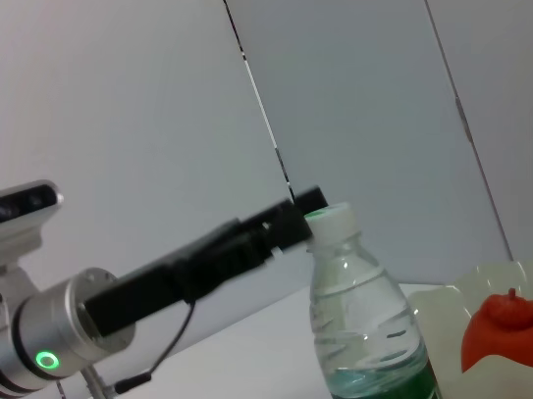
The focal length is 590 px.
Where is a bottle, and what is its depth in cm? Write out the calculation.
Pixel: (369, 345)
Edge pixels: (311, 326), (403, 296)
Apparent size = √((403 − 311)² + (326 − 296)²) = 97 px
Actual size ≈ 5.5 cm
Depth = focal length × actual size ÷ apparent size = 590 × 5.5 ÷ 97 = 33.5 cm
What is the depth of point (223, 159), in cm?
91.2
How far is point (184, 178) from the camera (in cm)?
87.6
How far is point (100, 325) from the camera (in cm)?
33.1
